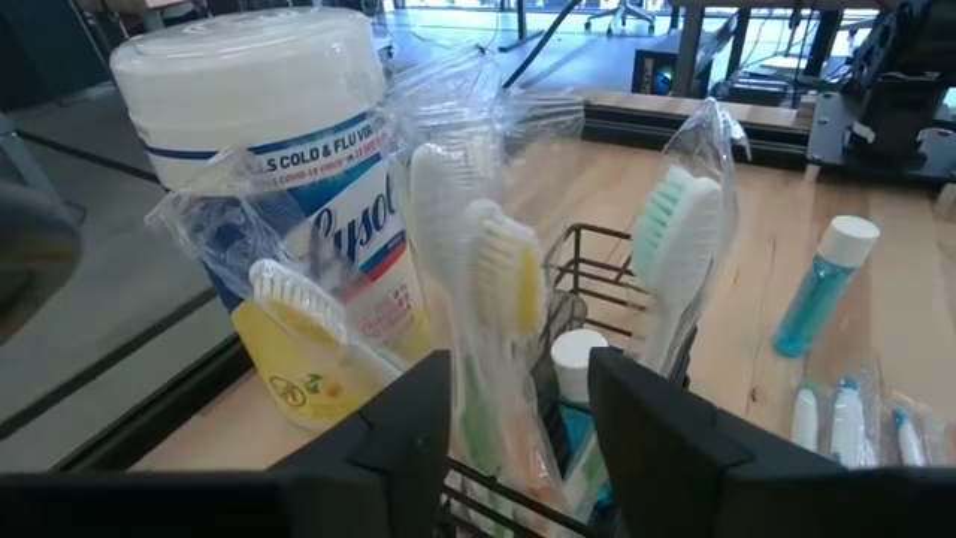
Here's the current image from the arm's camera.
- You're looking through the wrist camera. How would you move to aim straight at the toothbrush near (678, 221) (cm)?
= right 3.3; up 3.0
- how much further does the gripper need to advance to be level with the small bottle near (852, 236)
I need it in cm. Number only.
= 15.1
- Does the end effector need a leftward or rightward shift to align with the small bottle near (852, 236)?
= right
- Need depth of the toothbrush near (678, 221) from the camera. I need it in cm. Number only.
= 10.4
